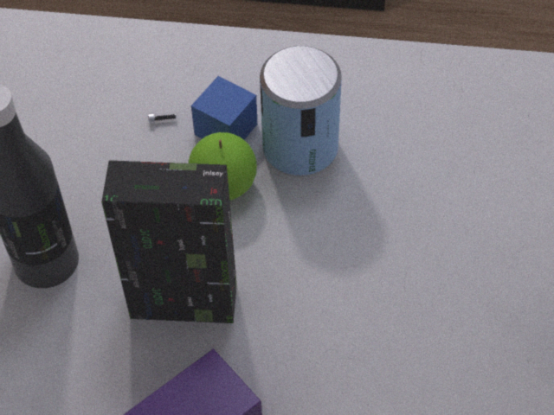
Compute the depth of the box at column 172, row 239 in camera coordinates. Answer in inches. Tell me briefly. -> Around 35.9 inches.
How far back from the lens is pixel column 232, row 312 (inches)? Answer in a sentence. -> Pixel column 232, row 312 sits about 39.5 inches away.
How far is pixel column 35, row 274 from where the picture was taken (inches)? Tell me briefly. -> Close to 40.3 inches.
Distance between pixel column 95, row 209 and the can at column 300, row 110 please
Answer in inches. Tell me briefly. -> Just about 8.8 inches.
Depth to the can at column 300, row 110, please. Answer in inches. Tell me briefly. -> 40.3 inches or so.
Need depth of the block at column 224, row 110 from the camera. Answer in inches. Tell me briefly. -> Close to 43.3 inches.
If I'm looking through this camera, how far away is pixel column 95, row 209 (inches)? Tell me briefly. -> About 43.0 inches from the camera.
